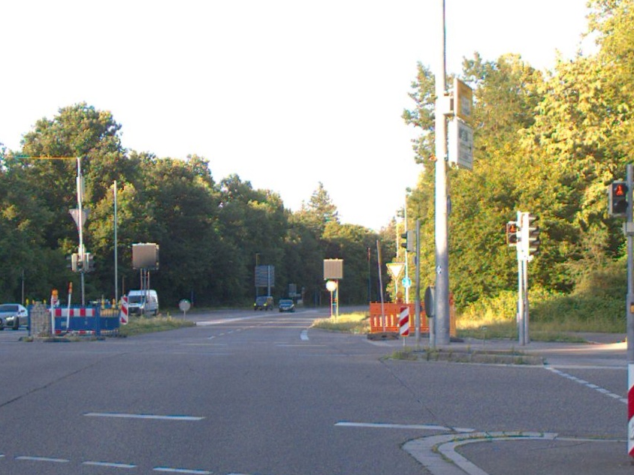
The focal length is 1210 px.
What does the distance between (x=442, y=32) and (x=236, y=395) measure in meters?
20.2

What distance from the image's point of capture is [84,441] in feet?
38.1

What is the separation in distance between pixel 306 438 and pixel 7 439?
9.75 ft

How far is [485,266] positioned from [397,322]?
2782 centimetres

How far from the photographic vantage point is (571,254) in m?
62.5

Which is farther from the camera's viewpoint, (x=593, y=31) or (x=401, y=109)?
(x=401, y=109)

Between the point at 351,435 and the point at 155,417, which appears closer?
the point at 351,435

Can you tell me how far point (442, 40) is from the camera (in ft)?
113

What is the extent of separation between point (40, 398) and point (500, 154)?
51.3 metres

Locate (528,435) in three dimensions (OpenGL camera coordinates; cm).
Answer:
(213, -191, -1225)

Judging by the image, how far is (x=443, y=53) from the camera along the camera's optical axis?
113ft

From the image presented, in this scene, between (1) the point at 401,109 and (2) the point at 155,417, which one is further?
(1) the point at 401,109

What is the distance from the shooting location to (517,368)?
67.9 ft

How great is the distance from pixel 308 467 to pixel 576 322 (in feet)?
131

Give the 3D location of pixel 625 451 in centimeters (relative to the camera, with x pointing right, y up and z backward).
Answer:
(275, -182, -1091)

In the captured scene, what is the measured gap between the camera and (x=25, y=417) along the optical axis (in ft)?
45.9

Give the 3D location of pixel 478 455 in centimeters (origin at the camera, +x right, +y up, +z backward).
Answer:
(146, -188, -1099)

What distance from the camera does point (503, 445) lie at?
1160 centimetres

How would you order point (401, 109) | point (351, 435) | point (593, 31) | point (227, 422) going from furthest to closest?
point (401, 109) > point (593, 31) > point (227, 422) > point (351, 435)

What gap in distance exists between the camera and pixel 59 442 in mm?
11588

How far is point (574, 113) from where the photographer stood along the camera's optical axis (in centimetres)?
6923

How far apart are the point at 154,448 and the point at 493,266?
49.8 m

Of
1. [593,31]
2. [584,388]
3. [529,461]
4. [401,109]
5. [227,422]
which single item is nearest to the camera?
[529,461]
